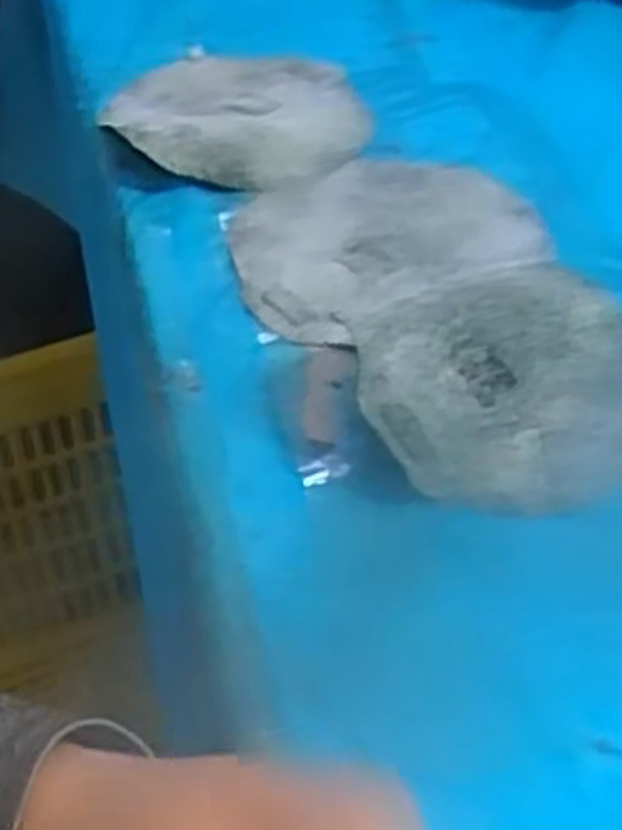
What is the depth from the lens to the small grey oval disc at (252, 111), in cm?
63.7
